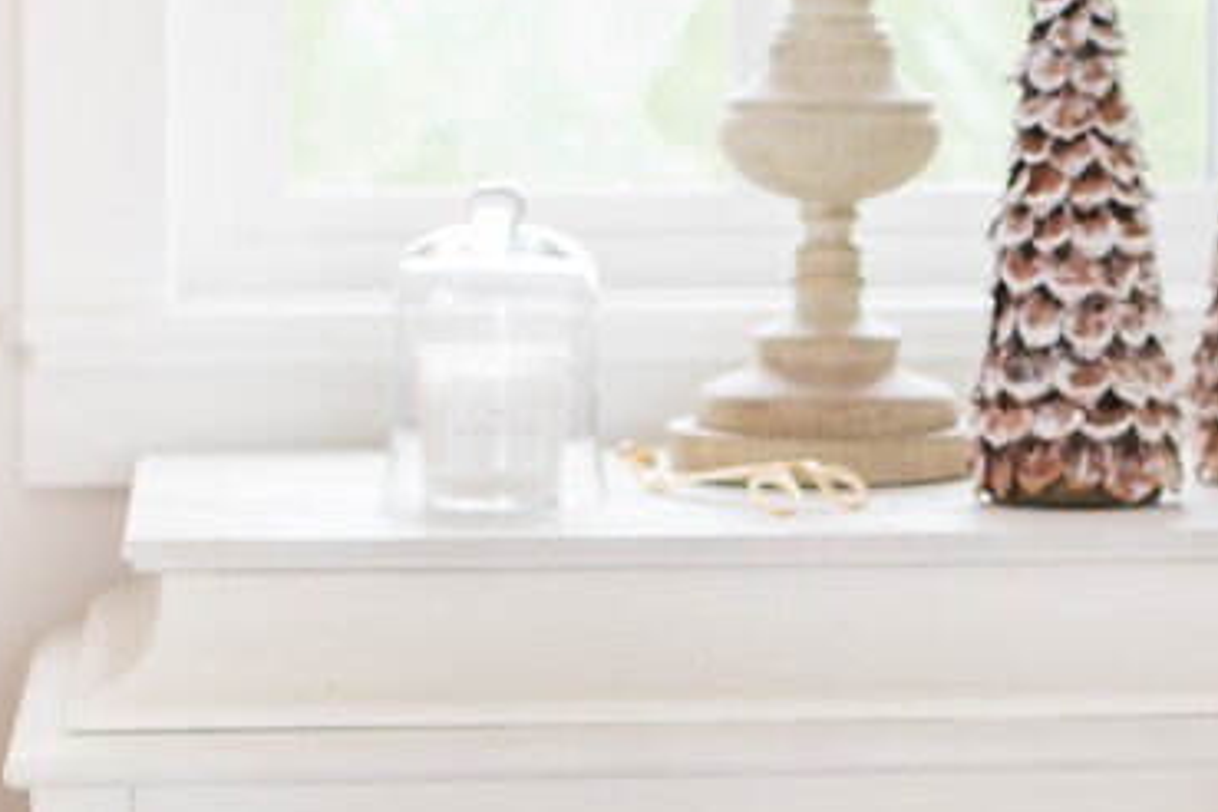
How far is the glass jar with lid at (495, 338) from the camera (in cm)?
255.1
